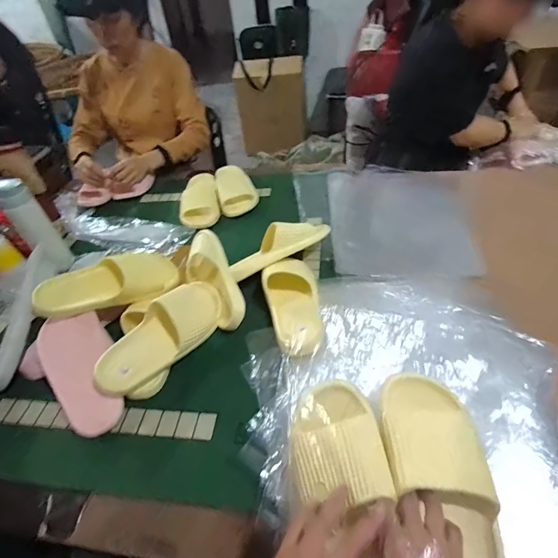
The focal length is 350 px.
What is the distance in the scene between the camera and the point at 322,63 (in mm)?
2198

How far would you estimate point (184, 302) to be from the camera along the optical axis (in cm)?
62.7

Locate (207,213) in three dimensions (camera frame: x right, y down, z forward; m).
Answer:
(-0.183, -0.166, 0.898)

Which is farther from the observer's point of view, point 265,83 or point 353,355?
point 265,83

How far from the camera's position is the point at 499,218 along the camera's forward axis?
3.186ft

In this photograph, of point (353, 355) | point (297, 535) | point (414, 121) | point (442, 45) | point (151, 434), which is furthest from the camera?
point (414, 121)

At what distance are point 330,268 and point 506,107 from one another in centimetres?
91.5

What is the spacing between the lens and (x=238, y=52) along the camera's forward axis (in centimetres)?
214.8

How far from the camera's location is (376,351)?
0.498 m

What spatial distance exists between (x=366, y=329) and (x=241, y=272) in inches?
11.54

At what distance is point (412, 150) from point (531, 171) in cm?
32.3

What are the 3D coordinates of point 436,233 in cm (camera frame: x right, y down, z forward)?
(33.8, -9.8, 75.5)

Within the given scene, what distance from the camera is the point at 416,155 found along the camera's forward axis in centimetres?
109.0

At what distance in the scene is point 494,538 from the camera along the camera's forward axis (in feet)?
1.152

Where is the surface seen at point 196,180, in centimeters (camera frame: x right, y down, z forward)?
(-23.0, -27.5, 98.5)

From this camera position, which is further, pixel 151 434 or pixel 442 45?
pixel 442 45

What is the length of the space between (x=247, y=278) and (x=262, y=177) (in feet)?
1.366

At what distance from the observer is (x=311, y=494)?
385 mm

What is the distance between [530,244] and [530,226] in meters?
0.047

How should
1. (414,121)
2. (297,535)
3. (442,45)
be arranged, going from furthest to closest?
1. (414,121)
2. (442,45)
3. (297,535)

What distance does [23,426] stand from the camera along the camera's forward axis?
57.7 cm

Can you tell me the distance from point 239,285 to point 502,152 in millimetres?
931

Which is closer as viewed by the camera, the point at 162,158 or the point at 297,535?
the point at 297,535
